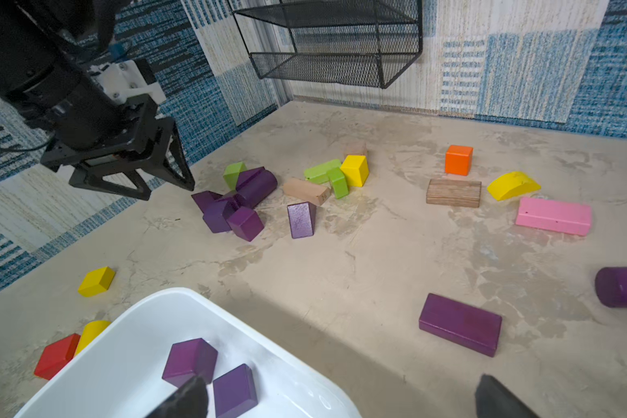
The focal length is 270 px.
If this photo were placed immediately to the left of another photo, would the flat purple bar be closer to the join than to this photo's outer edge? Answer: yes
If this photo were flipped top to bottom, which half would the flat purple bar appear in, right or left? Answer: right
